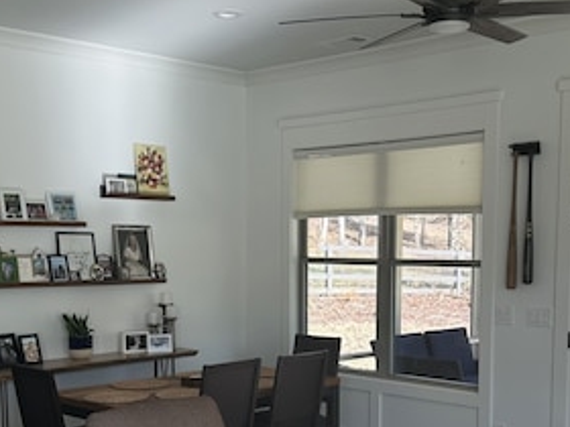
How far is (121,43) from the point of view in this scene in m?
6.24

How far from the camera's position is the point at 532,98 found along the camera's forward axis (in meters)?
5.58

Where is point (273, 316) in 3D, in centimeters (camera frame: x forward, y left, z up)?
(708, 9, -82)

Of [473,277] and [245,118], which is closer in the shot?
[473,277]

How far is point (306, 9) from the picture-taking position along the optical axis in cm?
532

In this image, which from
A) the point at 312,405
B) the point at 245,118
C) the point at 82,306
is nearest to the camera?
the point at 312,405

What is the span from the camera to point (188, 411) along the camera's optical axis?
357 centimetres

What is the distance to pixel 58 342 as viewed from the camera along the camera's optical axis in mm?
6064

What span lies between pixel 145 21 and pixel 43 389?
235 centimetres

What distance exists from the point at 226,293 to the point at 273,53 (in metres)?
1.90

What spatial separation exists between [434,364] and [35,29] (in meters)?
3.41

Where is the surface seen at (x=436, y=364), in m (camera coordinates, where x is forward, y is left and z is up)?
(6.12, -1.04, -1.04)

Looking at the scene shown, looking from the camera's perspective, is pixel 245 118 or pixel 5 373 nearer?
pixel 5 373

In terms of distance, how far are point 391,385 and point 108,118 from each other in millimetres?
2721

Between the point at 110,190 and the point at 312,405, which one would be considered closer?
the point at 312,405

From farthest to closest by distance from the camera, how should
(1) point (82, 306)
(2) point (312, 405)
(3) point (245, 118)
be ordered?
(3) point (245, 118)
(1) point (82, 306)
(2) point (312, 405)

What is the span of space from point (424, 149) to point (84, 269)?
2.45 m

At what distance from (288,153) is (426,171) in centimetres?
129

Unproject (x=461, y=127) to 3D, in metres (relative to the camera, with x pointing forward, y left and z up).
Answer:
(5.95, -1.14, 0.55)

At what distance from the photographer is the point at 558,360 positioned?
5.37m

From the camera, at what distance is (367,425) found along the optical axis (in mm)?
6416

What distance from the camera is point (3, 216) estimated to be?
575 centimetres

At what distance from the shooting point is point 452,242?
606 centimetres
